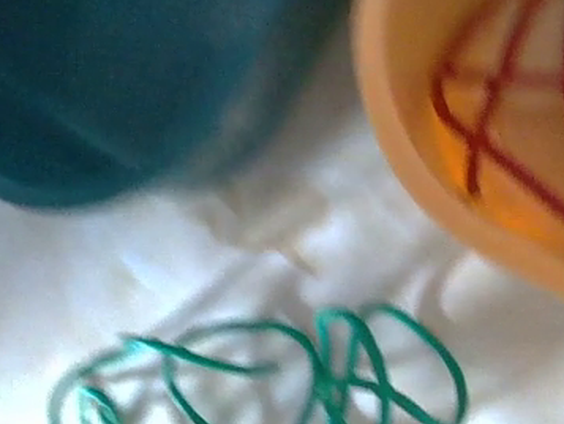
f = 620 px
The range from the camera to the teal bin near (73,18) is 0.225 m.
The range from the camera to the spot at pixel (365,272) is 0.186 m.
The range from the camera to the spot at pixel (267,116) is 0.176 m.
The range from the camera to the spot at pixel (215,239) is 0.202 m.
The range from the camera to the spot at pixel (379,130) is 0.121 m.
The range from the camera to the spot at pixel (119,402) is 0.209 m.
